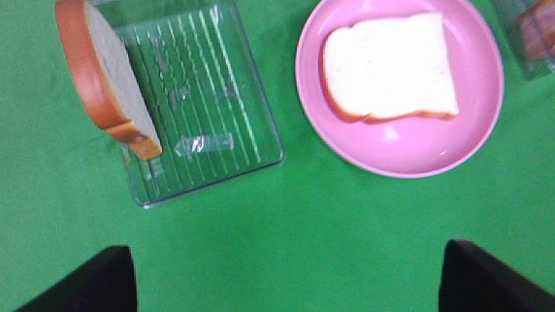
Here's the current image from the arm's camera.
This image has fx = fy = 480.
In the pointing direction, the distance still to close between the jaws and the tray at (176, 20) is 39 centimeters.
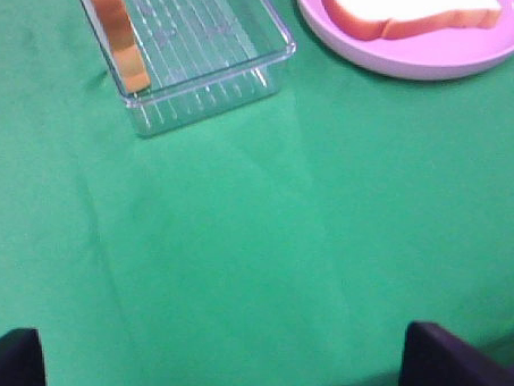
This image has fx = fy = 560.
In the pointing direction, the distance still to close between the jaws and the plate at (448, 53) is 37 centimeters.
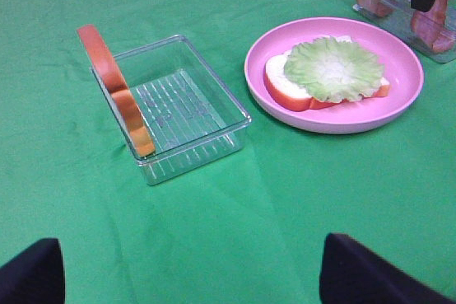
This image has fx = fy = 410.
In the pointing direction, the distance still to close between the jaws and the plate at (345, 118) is 36 centimeters.
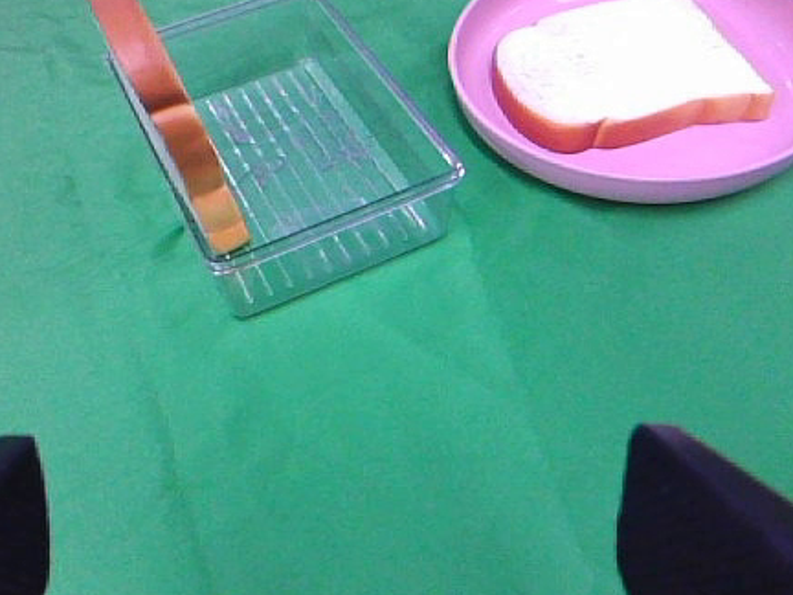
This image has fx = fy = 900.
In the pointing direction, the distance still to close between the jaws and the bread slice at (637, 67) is 41 centimeters.
